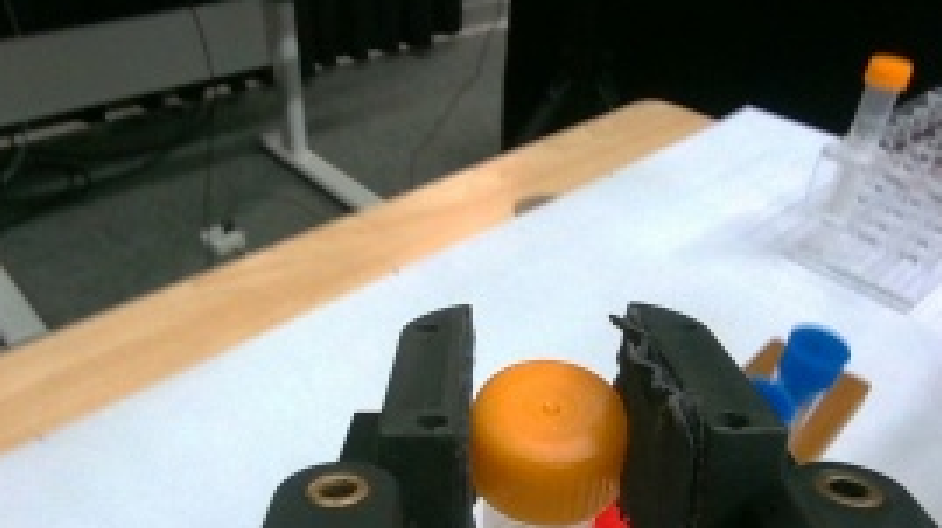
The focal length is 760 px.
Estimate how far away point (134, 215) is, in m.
1.69
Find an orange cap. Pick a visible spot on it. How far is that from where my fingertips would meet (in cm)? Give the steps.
Where the fingertips would meet: pixel (545, 390), depth ≈ 11.2 cm
Orange cap: pixel (544, 410), depth ≈ 9.0 cm
Forward = object depth - fingertip depth = 9.0 - 11.2 = -2.2 cm
Right of the fingertips ≈ -0.2 cm
Down from the fingertips ≈ 0.1 cm
Total distance = √(forward² + right² + down²) = √((-2.2)² + (-0.2)² + 0.1²) = 2.2 cm
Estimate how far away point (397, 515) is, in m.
0.07
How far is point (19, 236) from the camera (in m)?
1.59
